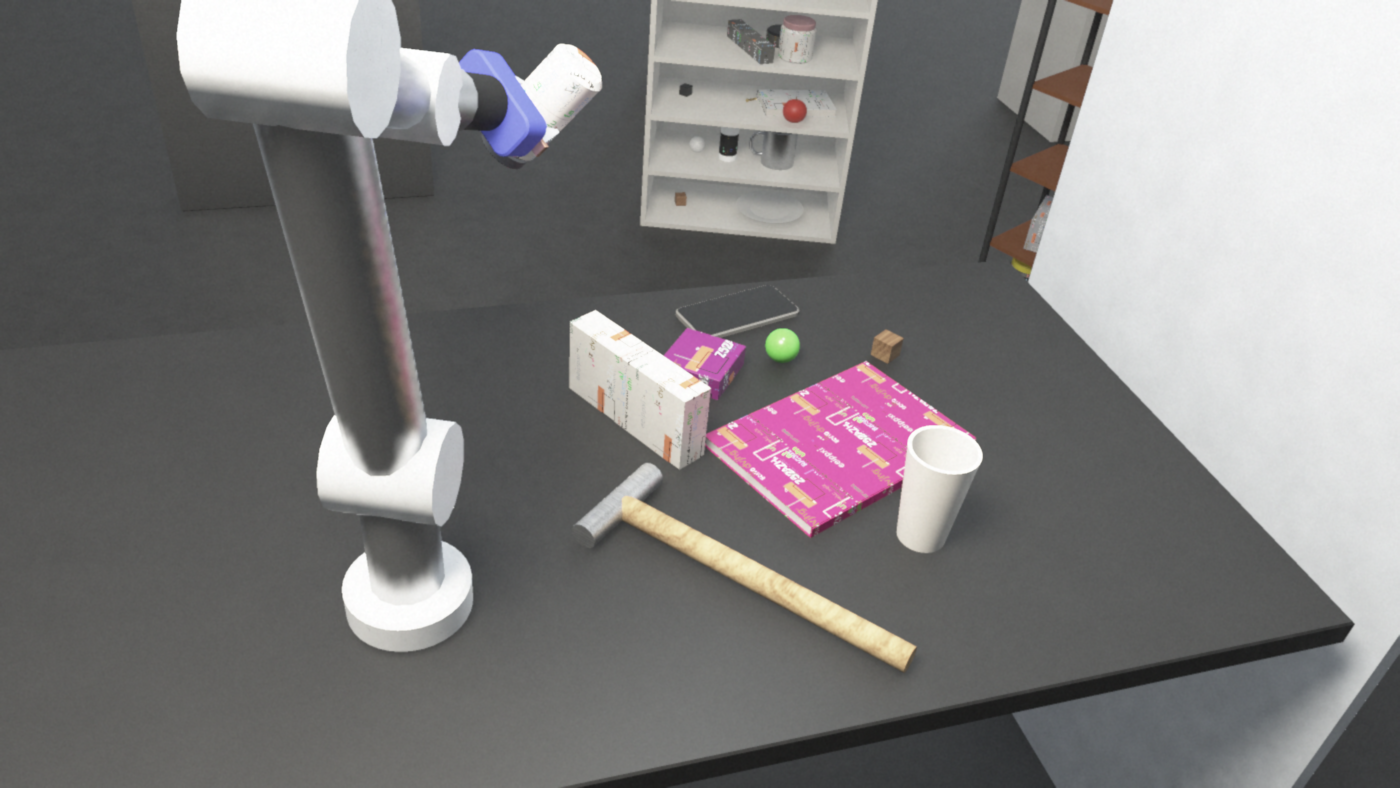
Please estimate the real-world length of the cup seen at column 934, row 487, taking its longest visible dimension.

Maybe 120 mm.

Estimate the cup seen at column 934, row 487's real width, not how big it looks in the image.

57 mm wide.

Does the hammer seen at column 734, row 566 or the box seen at column 707, row 359 sit farther from the camera?

It's the box.

